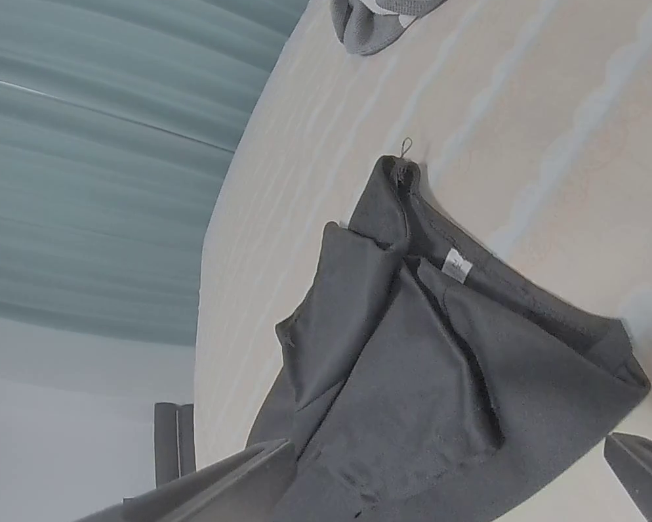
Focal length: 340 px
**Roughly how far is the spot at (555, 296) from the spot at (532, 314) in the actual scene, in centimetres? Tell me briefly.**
Best guess: 1.3 cm.

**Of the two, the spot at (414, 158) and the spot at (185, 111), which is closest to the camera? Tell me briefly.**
the spot at (414, 158)

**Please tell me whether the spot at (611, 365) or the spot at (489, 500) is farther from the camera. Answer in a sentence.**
The spot at (489, 500) is more distant.

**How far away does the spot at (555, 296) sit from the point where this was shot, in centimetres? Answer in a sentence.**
It's roughly 12.0 cm from the lens.

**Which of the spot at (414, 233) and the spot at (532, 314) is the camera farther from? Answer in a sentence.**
It would be the spot at (414, 233).

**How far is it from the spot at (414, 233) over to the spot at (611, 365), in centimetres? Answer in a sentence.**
I get 13.3 cm.

